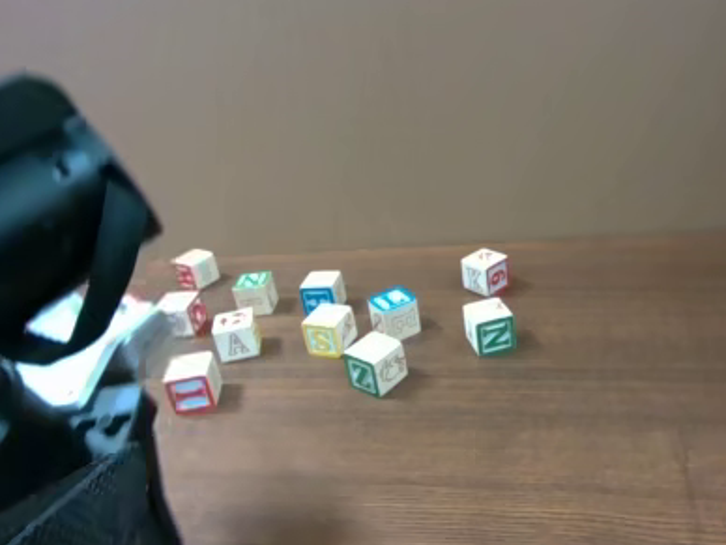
Let me know the depth of pixel (691, 250). Give it in cm. Answer in JSON. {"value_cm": 53.2}
Range to pixel (586, 124) (cm)? Answer in JSON. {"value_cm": 55.4}
Please give distance of pixel (588, 283) from pixel (204, 469). Give it in cm. Answer in JSON. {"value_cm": 33.6}
